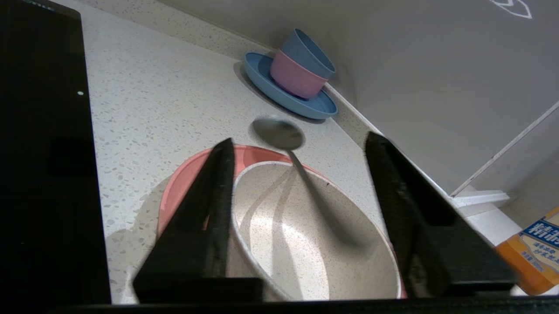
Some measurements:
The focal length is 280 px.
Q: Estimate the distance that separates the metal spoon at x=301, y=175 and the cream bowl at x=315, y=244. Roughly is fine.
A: The real-world distance between the metal spoon at x=301, y=175 and the cream bowl at x=315, y=244 is approximately 6 cm.
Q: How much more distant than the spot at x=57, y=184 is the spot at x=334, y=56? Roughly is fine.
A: The front-to-back separation from the spot at x=57, y=184 back to the spot at x=334, y=56 is 43 cm.
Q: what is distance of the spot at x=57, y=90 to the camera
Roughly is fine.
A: The estimated depth of the spot at x=57, y=90 from the camera is 22 cm.
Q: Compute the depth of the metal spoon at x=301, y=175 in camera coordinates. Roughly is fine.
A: In camera coordinates, the metal spoon at x=301, y=175 has a depth of 21 cm.
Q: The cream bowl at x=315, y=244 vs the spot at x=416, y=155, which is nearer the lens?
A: Of the cream bowl at x=315, y=244 and the spot at x=416, y=155, nearest the camera position is the cream bowl at x=315, y=244.
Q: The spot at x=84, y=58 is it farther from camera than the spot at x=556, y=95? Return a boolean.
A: False
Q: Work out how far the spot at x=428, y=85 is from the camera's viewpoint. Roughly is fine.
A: Along the camera's viewing axis, the spot at x=428, y=85 is 44 cm out.
